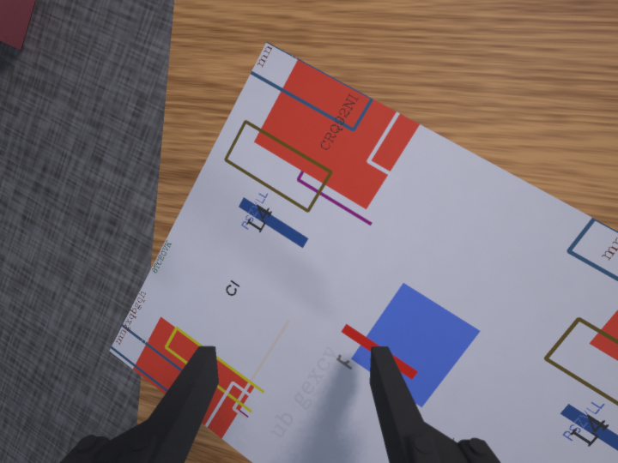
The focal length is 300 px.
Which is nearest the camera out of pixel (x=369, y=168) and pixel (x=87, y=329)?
Pixel (x=369, y=168).
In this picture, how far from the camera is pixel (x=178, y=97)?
Approximately 169 mm.
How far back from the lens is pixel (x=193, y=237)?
Approximately 173 mm.
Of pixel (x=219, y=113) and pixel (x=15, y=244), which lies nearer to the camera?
Pixel (x=219, y=113).
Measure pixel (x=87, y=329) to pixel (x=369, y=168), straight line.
Approximately 206 mm.
